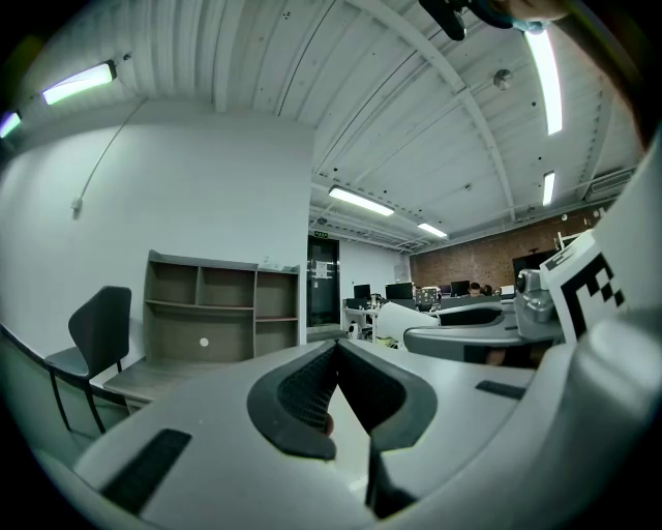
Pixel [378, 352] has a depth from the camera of 0.3 ft.
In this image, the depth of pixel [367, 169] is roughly 6.5 ft.
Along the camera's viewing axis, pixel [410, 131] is 4.4 ft out.
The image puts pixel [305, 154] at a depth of 3.8 ft.
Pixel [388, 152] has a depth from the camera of 5.5 ft.
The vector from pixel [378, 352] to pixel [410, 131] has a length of 7.1 ft.
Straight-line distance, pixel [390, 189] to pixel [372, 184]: 1.1 ft.
